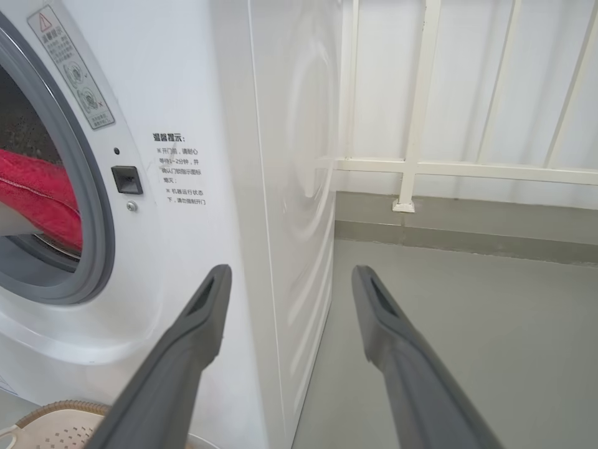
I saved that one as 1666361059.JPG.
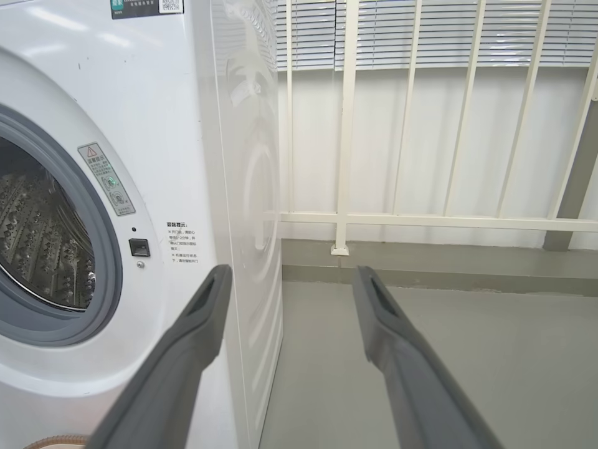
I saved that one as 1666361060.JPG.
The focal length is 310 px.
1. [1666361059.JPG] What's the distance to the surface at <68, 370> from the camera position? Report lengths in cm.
around 38.0 centimetres
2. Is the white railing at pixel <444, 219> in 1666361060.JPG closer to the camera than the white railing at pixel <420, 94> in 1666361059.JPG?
no
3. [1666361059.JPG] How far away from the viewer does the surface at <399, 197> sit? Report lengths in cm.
around 114.3 centimetres
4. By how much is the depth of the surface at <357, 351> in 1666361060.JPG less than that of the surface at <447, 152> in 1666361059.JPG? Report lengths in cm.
24.2 centimetres
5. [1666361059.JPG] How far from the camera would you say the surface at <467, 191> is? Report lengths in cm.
around 119.2 centimetres
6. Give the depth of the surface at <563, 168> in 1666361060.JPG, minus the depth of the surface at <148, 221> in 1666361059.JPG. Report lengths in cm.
96.8 centimetres
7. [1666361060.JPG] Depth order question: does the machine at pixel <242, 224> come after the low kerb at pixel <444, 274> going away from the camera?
no
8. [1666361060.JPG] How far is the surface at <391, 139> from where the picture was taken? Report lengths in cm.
around 125.1 centimetres
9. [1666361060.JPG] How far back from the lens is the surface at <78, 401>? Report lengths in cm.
around 41.9 centimetres
